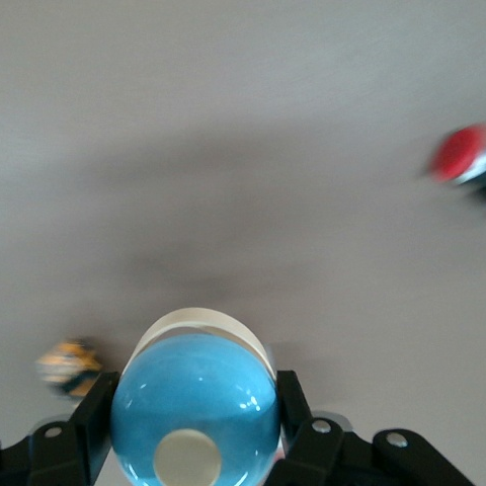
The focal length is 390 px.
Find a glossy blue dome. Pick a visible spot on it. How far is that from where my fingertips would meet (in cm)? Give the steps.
Where the fingertips would meet: pixel (197, 387), depth ~ 16.4 cm
Glossy blue dome: pixel (196, 382), depth ~ 11.8 cm
Forward = object depth - fingertip depth = 11.8 - 16.4 = -4.6 cm
Right of the fingertips ~ 0.3 cm
Down from the fingertips ~ -1.8 cm
Straight-line distance = sqrt(forward**2 + right**2 + down**2) = sqrt((-4.6)**2 + 0.3**2 + (-1.8)**2) = 4.9 cm
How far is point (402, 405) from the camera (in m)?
0.344
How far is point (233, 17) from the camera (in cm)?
26.5
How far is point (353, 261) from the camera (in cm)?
30.8
